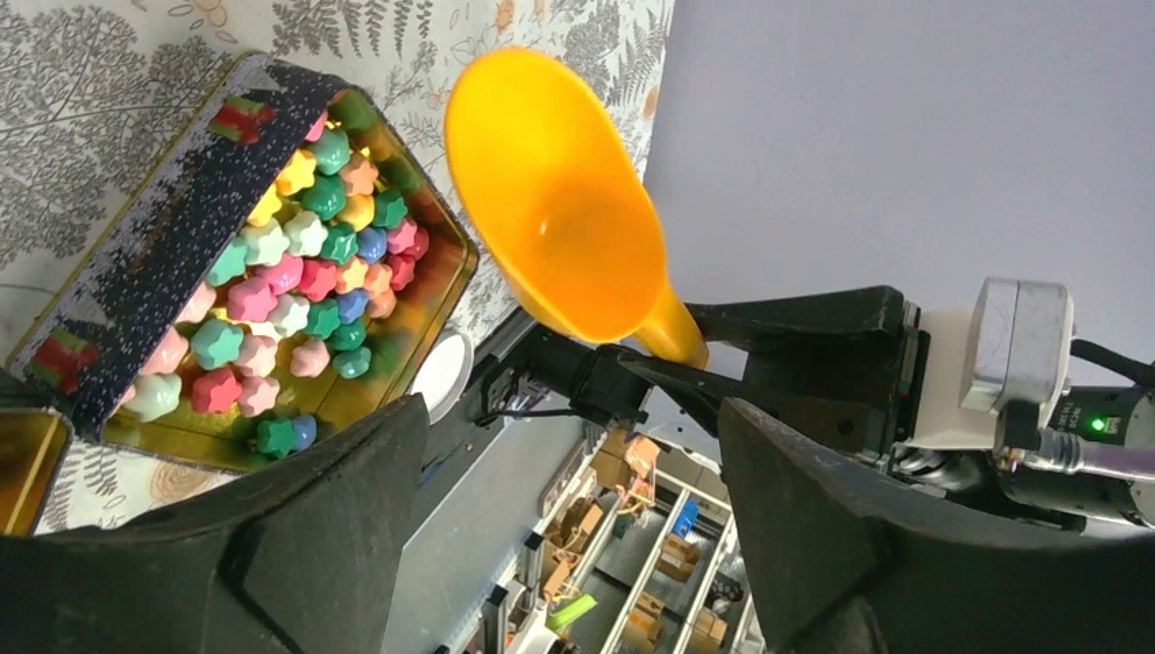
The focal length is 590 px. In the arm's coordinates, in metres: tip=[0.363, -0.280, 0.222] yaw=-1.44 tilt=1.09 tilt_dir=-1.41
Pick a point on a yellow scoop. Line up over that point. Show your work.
Yellow scoop: pixel (559, 207)
Spot straight below the gripper: (75, 185)
Error right in the image ≈ 0.073 m
Error up in the image ≈ -0.002 m
Image right, in the arm's axes = (cos(yaw), sin(yaw)) = (cos(-1.44), sin(-1.44)) = (0.130, -0.991)
Image up, in the arm's axes = (-sin(yaw), cos(yaw)) = (0.991, 0.130)
Move = error right × image right + error up × image up = 0.073 × (0.130, -0.991) + (-0.002) × (0.991, 0.130) = (0.008, -0.073) m
Goal = tip + move = (0.363, -0.280) + (0.008, -0.073) = (0.371, -0.353) m
Distance to move = √(0.008² + (-0.073)²) = 0.073 m
Lined up already (within 0.02 m)? 0.073 ≥ 0.02, so no
